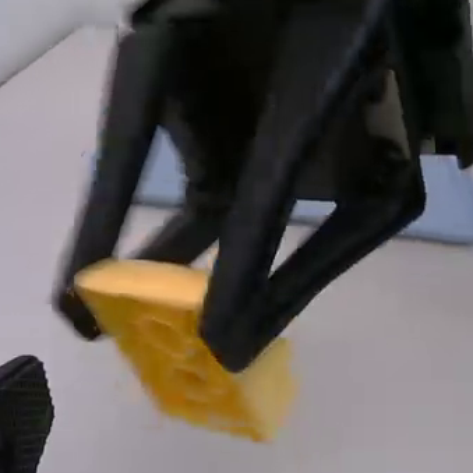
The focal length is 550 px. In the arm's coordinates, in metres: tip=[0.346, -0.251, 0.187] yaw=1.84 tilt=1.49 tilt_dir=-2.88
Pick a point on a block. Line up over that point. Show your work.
Block: at (193, 356)
Spot straight below the gripper: below the image
Error right in the image ≈ -0.023 m
Error up in the image ≈ 0.011 m
Image right, in the arm's axes = (cos(yaw), sin(yaw)) = (cos(1.84), sin(1.84)) = (-0.266, 0.964)
Image up, in the arm's axes = (-sin(yaw), cos(yaw)) = (-0.964, -0.266)
Move = error right × image right + error up × image up = -0.023 × (-0.266, 0.964) + 0.011 × (-0.964, -0.266) = (-0.004, -0.025) m
New position = tip + move = (0.346, -0.251) + (-0.004, -0.025) = (0.342, -0.276) m
Distance to move = √((-0.004)² + (-0.025)²) = 0.025 m
Lined up before moving (within 0.02 m)? 0.025 ≥ 0.02, so no
